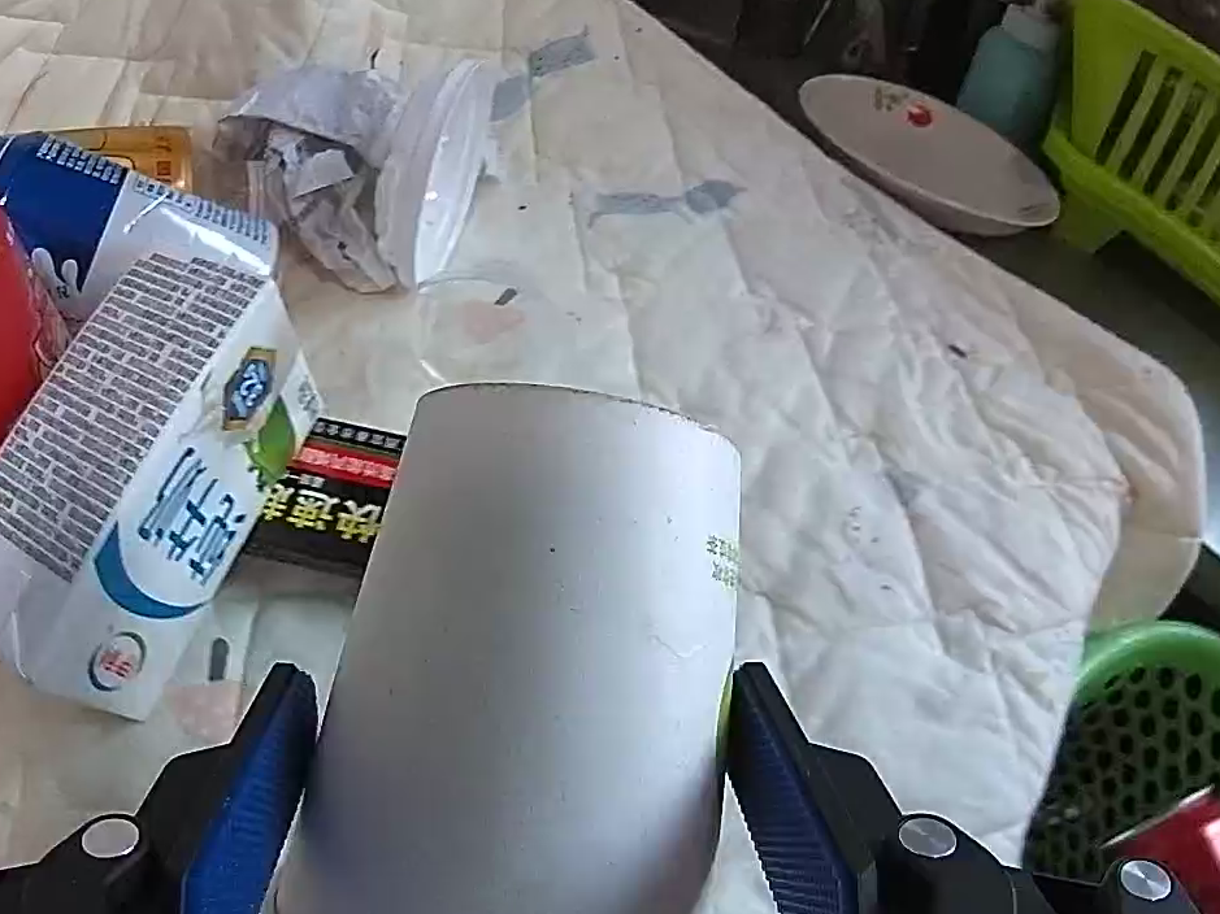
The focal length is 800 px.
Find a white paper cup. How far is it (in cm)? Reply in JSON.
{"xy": [502, 851], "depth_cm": 8.9}
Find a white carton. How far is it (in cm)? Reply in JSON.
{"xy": [112, 510], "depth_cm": 15.2}
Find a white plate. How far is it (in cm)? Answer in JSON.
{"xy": [956, 172], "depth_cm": 45.8}
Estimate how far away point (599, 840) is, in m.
0.091
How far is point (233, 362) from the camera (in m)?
0.173
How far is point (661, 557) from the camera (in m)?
0.107
